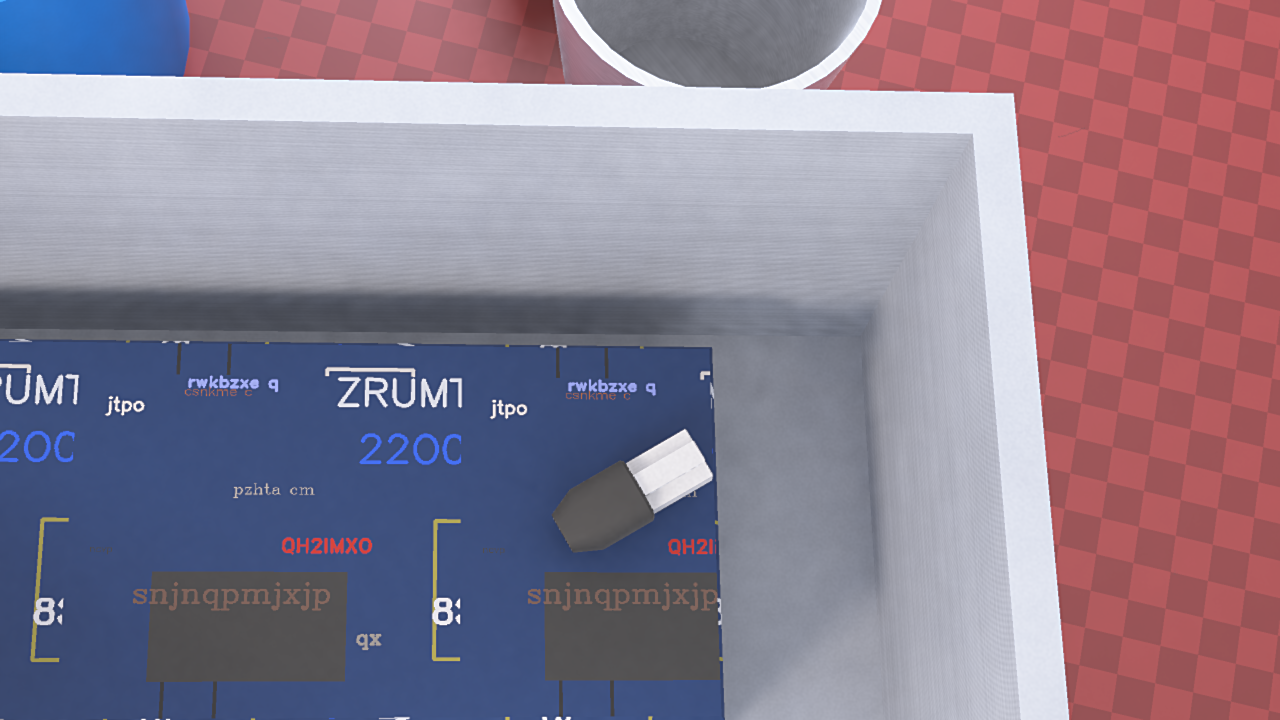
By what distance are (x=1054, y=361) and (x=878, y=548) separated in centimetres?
7.1

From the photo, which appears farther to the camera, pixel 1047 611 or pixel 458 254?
pixel 458 254

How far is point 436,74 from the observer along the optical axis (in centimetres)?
55.0

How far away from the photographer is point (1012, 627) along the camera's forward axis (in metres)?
0.393

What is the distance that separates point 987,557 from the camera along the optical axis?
411 millimetres

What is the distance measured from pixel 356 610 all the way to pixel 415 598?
0.013 m

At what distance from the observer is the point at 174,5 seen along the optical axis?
518mm

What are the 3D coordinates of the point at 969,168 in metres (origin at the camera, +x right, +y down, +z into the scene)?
(0.065, -0.038, 0.427)

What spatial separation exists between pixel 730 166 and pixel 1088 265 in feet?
0.489

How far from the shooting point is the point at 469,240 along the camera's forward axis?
47.0 cm

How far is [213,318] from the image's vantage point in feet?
1.678

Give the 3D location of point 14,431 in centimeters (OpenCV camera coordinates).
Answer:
(-13.4, 1.5, 46.6)

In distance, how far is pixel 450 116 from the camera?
415 millimetres

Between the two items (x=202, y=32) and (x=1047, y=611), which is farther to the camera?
(x=202, y=32)

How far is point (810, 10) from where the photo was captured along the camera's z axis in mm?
512

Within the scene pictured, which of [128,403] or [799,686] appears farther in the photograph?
[799,686]

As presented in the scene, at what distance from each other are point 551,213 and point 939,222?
0.081 metres
